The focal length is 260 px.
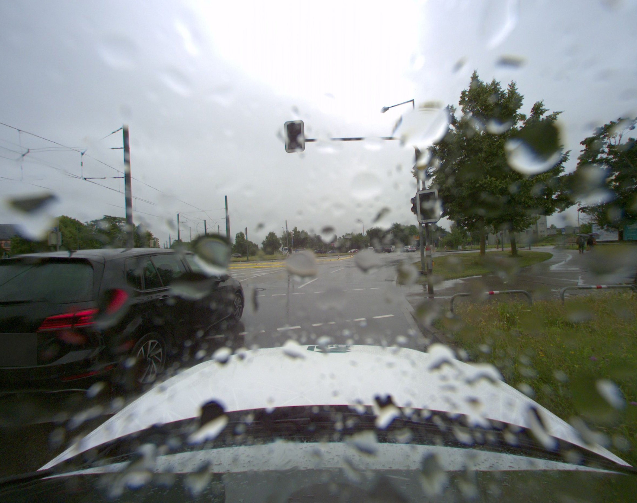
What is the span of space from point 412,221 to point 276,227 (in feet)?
45.7

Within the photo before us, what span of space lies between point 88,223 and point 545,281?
344 feet

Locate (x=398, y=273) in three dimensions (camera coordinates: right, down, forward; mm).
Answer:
(4032, 1080, 13016)

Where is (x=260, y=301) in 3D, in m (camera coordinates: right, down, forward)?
(-1.64, 1.41, 7.67)

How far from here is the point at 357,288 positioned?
9690 mm

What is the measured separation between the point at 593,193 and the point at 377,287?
1778 inches

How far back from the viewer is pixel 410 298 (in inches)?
303

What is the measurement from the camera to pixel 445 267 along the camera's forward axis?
15987 mm

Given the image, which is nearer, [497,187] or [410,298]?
[410,298]

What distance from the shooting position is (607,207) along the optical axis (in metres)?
33.0

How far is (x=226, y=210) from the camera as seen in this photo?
34946 mm

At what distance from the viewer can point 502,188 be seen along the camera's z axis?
1344 cm

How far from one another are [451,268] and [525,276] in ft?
17.4

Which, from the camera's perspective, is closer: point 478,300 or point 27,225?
point 478,300

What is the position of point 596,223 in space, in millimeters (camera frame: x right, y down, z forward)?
(40109, -3995, 36673)

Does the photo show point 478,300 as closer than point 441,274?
Yes

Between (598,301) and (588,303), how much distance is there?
15 cm

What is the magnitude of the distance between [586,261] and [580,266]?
11.6 feet

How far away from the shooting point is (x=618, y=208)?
3223cm

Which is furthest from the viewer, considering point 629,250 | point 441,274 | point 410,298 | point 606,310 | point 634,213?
point 634,213

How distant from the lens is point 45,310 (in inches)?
86.9

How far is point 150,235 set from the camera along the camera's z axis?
7508 cm

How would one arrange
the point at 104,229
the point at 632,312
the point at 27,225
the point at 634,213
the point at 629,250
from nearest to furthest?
the point at 632,312
the point at 629,250
the point at 634,213
the point at 27,225
the point at 104,229
